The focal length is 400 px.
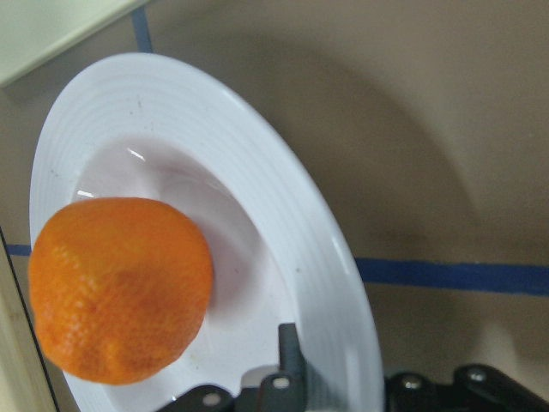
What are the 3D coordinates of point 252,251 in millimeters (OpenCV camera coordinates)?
(-11, 20, 168)

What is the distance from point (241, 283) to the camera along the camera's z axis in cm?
17.8

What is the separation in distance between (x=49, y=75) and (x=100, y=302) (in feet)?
0.569

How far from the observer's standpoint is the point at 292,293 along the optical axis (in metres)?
0.125

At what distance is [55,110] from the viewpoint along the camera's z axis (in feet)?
0.590

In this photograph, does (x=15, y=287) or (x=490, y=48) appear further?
(x=15, y=287)

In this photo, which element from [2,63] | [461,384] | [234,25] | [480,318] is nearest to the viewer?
[461,384]

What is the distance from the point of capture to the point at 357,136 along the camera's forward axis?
0.138 meters

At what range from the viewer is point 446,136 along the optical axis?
0.401 feet

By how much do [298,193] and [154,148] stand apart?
0.245 ft

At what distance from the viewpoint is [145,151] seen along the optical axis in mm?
166

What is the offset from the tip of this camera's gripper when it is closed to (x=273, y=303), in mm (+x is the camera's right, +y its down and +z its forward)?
(-14, -18, 8)

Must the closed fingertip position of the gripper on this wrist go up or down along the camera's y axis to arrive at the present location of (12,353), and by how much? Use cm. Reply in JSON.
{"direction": "down", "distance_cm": 8.2}

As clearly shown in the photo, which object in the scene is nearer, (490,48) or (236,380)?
(490,48)

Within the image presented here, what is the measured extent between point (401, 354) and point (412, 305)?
0.059ft

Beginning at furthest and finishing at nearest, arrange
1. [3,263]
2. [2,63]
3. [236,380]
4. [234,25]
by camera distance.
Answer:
1. [3,263]
2. [2,63]
3. [236,380]
4. [234,25]

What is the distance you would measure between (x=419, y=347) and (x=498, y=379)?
41mm

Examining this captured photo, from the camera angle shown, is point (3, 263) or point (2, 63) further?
point (3, 263)

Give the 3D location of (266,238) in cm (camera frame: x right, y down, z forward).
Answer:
(-0.4, 1.1, 12.6)

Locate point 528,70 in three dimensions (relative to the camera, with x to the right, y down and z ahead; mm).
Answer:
(67, -36, 106)

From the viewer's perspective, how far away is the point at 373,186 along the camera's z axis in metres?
0.140

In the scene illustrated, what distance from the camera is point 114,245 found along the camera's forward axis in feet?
0.426

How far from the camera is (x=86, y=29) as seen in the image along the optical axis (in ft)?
0.658

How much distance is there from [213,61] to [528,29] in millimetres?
112

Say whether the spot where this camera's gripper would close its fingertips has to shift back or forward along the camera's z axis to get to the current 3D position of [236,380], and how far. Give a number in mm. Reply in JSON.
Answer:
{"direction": "forward", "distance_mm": 29}

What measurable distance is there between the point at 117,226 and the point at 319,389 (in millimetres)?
84

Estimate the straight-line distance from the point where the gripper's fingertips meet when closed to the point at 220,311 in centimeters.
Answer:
5.0
